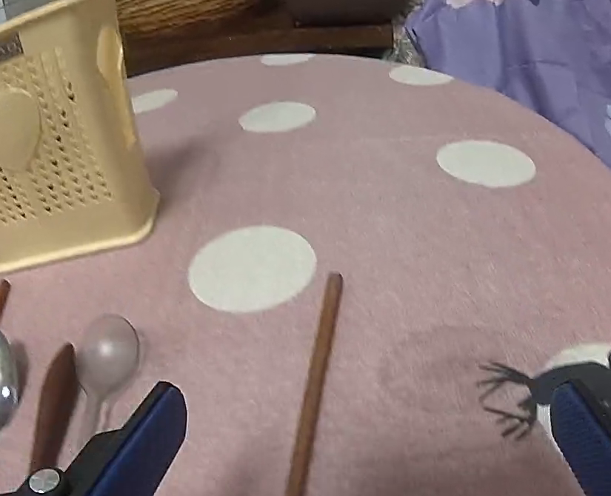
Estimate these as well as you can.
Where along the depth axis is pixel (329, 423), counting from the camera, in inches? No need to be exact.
7 in
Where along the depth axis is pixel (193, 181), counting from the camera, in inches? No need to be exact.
13 in
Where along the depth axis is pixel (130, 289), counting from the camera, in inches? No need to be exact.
10 in
